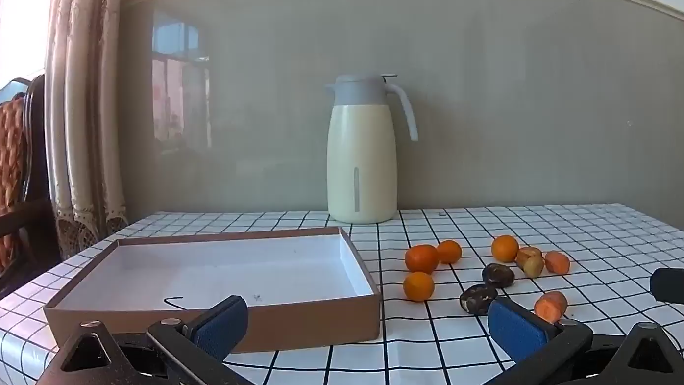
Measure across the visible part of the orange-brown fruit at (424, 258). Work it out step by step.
Actual size ≈ 4.3 cm
Opposite edges: (404, 258), (438, 258)
Size in pixels = 438 - 404 = 34 px
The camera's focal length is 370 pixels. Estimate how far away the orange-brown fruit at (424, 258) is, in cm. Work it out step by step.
Distance = focal length * actual size / size in pixels = 370 * 4.3 / 34 = 46.8 cm
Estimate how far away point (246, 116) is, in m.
0.756
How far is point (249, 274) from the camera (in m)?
0.451
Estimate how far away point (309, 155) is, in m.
0.775
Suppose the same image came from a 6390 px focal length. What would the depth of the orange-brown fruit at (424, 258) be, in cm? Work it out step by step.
Distance = focal length * actual size / size in pixels = 6390 * 4.3 / 34 = 808.1 cm
